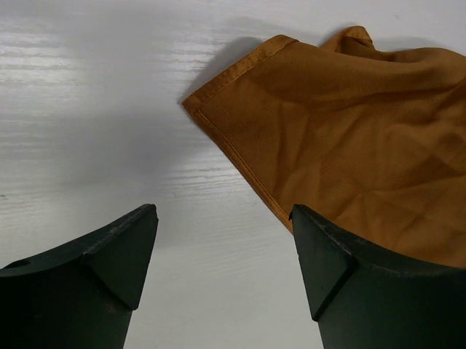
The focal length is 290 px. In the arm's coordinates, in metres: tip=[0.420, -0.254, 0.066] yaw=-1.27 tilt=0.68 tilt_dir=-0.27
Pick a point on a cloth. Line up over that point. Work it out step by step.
Cloth: pixel (345, 129)
Going straight down, the gripper lands at: (197, 180)
Error right in the image ≈ 0.119 m
Error up in the image ≈ 0.028 m
Image right, in the arm's axes = (cos(yaw), sin(yaw)) = (cos(-1.27), sin(-1.27)) = (0.296, -0.955)
Image up, in the arm's axes = (-sin(yaw), cos(yaw)) = (0.955, 0.296)
Move = error right × image right + error up × image up = 0.119 × (0.296, -0.955) + 0.028 × (0.955, 0.296) = (0.062, -0.105) m
Target = tip + move = (0.420, -0.254) + (0.062, -0.105) = (0.482, -0.359) m
Length of the move = √(0.062² + (-0.105)²) = 0.122 m
Already lined up (within 0.02 m)? 0.122 ≥ 0.02, so no
